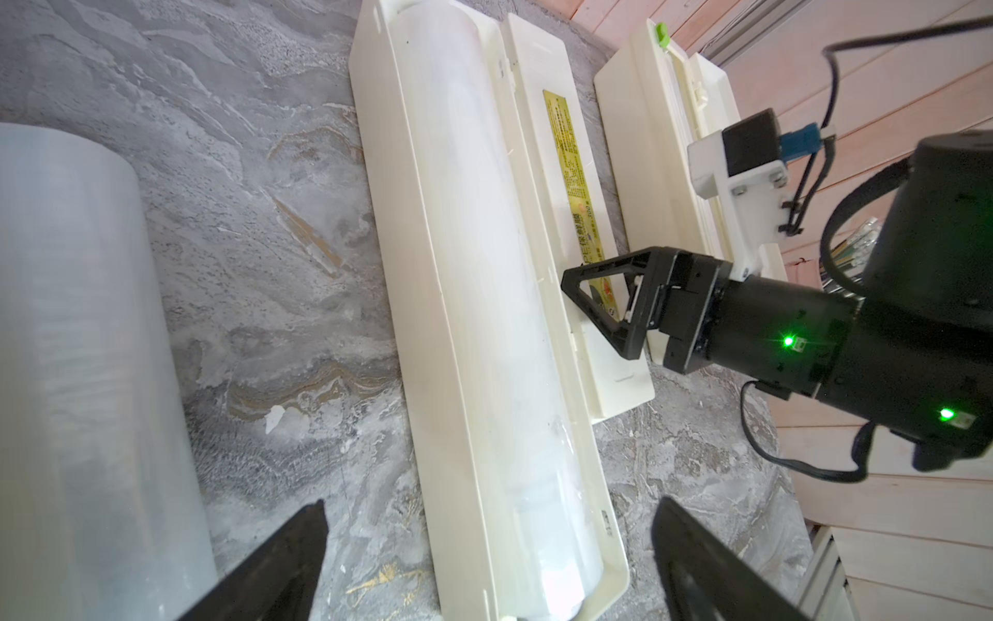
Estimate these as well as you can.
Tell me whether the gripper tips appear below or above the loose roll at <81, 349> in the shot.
In the shot, the gripper tips are below the loose roll at <81, 349>.
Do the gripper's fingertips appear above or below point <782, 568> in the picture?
The gripper's fingertips appear above point <782, 568> in the picture.
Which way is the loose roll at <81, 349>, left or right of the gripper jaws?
Left, I think.
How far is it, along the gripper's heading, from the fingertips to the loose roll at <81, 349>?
About 3.3 cm.
